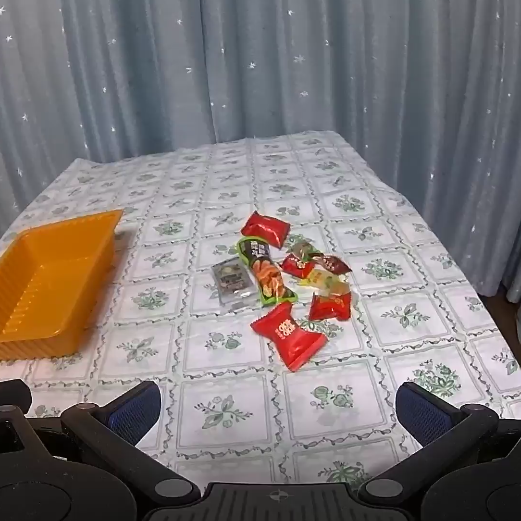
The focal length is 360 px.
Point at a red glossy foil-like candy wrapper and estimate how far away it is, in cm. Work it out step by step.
Location: (296, 344)
Edges: (270, 311), (310, 356)
Apparent size = sqrt((310 - 270)**2 + (356 - 311)**2) = 60 px
Actual size ~ 6.4 cm
Distance = focal length * actual size / apparent size = 360 * 6.4 / 60 = 38.4 cm
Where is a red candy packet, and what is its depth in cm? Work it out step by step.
Location: (264, 227)
Edges: (246, 222), (286, 236)
Apparent size = sqrt((286 - 246)**2 + (236 - 222)**2) = 42 px
Actual size ~ 6.2 cm
Distance = focal length * actual size / apparent size = 360 * 6.2 / 42 = 53.1 cm
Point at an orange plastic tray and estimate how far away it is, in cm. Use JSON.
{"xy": [32, 307], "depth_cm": 45.9}
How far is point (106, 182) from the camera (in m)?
0.787
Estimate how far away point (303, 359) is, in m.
0.351
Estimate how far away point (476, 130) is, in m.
1.030
